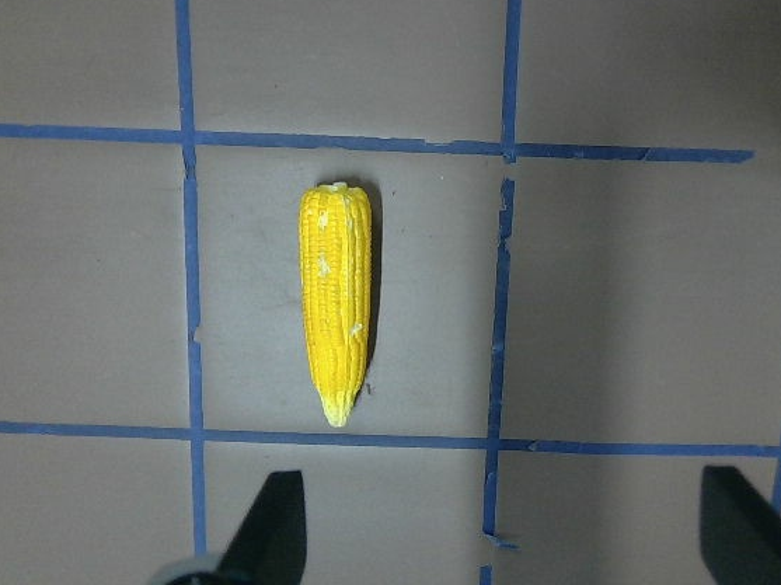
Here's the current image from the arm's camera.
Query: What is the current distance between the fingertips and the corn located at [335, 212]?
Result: Distance from the claw tips to the corn is estimated at 30.9 centimetres.
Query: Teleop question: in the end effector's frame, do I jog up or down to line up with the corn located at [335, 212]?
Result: In the gripper frame, the vertical direction toward the corn located at [335, 212] is up.
